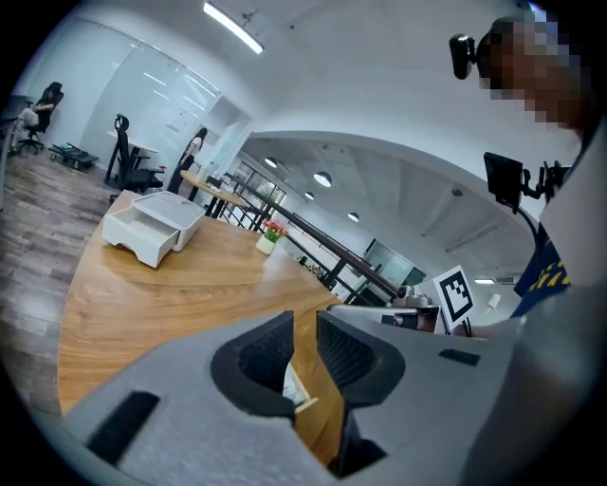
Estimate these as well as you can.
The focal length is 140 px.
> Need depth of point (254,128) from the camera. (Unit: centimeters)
274.5 cm.
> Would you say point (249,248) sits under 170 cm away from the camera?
Yes.
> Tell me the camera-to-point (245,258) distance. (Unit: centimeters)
59.3 cm.
